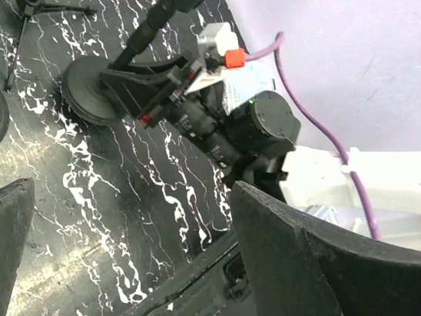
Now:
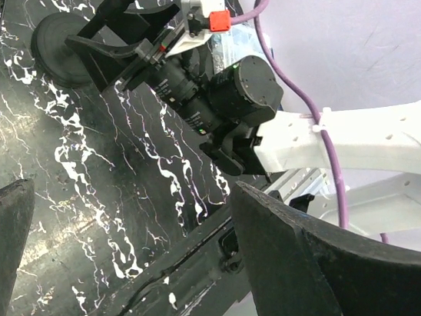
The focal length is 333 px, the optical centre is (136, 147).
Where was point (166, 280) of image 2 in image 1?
[170, 306]
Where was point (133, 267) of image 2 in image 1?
[137, 292]
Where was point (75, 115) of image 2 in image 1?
[83, 143]
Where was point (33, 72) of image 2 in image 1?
[44, 103]
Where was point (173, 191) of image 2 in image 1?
[177, 217]
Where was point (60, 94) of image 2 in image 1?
[69, 123]
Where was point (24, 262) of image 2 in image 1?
[30, 283]
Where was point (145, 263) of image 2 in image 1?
[149, 288]
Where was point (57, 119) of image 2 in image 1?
[66, 147]
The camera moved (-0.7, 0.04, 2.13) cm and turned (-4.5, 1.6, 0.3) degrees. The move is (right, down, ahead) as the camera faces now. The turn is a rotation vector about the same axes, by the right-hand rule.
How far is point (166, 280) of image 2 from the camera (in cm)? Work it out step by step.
Match in image 1: (170, 306)
Lens distortion: small
Corrected for the turn = (170, 306) rotated by (4.5, -1.6, -0.3) degrees = (160, 274)
Disparity in x = 160 − 166 = -6 px, too small to triangulate
Depth by eye ≈ 51.0 cm
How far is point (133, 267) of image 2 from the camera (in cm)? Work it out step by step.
Match in image 1: (137, 292)
Lens distortion: small
Corrected for the turn = (137, 292) rotated by (4.5, -1.6, -0.3) degrees = (128, 262)
Disparity in x = 128 − 133 = -5 px, too small to triangulate
Depth by eye ≈ 48.0 cm
